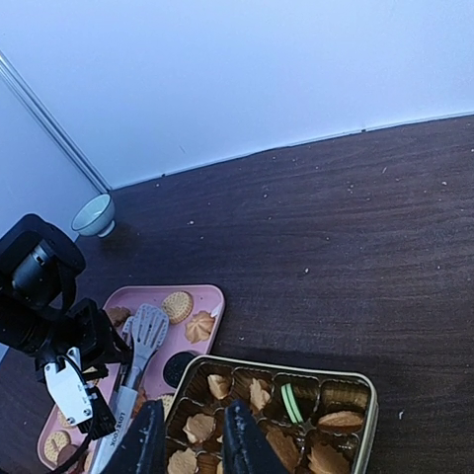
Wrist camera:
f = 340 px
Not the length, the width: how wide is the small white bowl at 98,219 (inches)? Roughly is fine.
4 inches
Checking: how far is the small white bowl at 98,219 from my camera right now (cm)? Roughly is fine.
68 centimeters
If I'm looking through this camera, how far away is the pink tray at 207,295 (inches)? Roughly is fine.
17 inches
